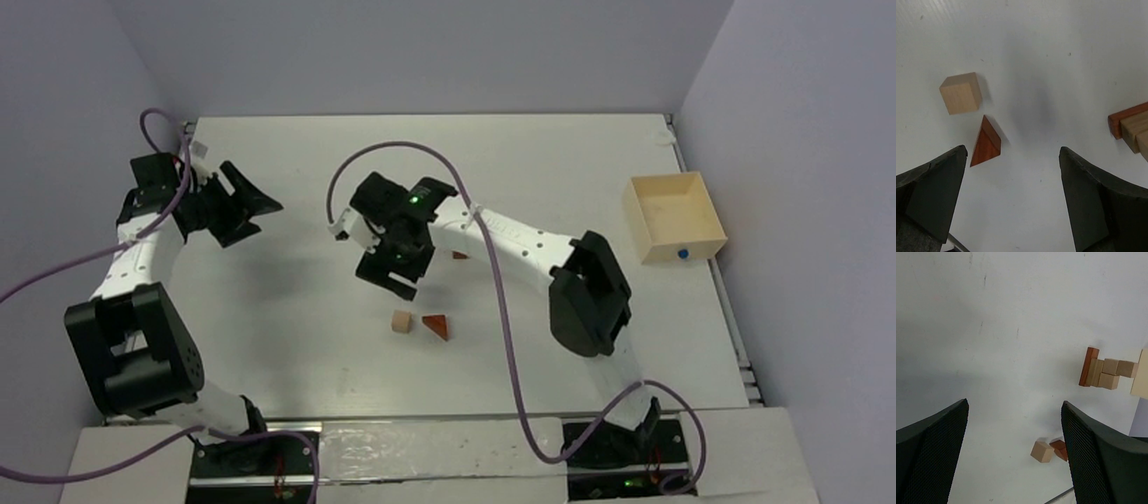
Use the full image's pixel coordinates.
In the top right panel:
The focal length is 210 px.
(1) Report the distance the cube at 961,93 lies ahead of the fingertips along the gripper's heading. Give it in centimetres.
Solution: It's 6.3 centimetres.
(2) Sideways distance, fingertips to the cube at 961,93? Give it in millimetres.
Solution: Just about 50 millimetres to the left.
